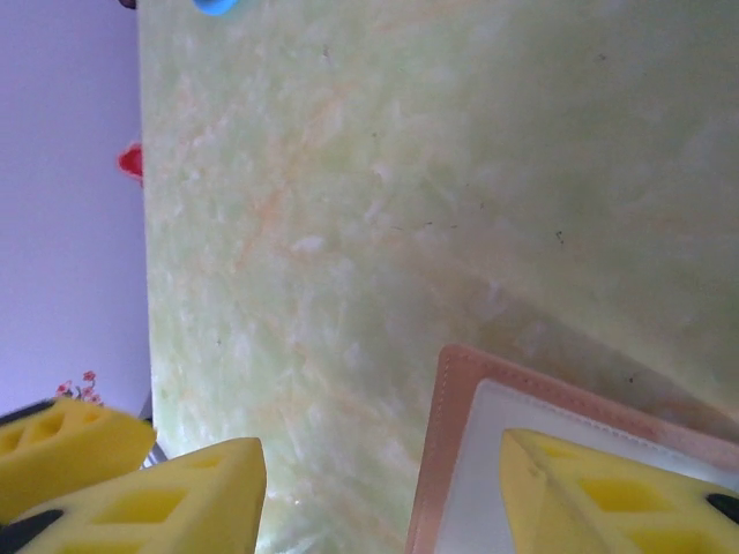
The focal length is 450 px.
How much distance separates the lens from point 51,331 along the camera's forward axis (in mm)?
483

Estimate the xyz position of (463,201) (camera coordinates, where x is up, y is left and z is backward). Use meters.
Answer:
(0.026, -0.031, -0.154)

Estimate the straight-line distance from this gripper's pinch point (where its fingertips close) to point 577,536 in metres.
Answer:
0.04

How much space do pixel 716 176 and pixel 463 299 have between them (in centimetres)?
8.0

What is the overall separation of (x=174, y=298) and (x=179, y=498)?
36.3 centimetres

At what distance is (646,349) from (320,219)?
149mm

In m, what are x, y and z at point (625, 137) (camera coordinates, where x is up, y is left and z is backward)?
(0.036, -0.065, -0.114)

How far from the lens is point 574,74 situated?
0.12 metres

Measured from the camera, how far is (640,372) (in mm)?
117

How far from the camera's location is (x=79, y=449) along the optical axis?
13.8 centimetres

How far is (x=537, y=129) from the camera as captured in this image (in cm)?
13.2

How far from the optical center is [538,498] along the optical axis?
0.07 metres

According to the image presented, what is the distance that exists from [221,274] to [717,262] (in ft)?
0.93

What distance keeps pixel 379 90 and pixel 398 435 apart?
143 mm

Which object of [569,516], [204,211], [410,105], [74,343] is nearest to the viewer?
[569,516]

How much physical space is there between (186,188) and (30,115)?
0.22m

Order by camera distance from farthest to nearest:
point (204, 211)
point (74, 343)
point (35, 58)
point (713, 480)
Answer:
point (74, 343), point (35, 58), point (204, 211), point (713, 480)

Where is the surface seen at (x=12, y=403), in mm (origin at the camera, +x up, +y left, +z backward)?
(-135, 387, -477)

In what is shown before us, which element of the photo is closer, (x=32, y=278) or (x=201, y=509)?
(x=201, y=509)

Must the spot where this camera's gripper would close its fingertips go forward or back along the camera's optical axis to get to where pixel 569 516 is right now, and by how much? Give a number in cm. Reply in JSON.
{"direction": "back", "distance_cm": 3.2}

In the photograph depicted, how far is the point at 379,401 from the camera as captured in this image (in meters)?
0.20

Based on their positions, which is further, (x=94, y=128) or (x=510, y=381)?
(x=94, y=128)

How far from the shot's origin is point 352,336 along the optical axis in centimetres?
20.8

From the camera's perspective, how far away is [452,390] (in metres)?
0.17

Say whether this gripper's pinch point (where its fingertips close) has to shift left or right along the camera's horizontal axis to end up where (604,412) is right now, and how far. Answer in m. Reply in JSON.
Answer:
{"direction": "right", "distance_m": 0.063}

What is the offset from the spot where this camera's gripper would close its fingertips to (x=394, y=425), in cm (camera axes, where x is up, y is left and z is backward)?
(-2.7, -0.7, -9.9)

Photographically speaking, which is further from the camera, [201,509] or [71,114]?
[71,114]
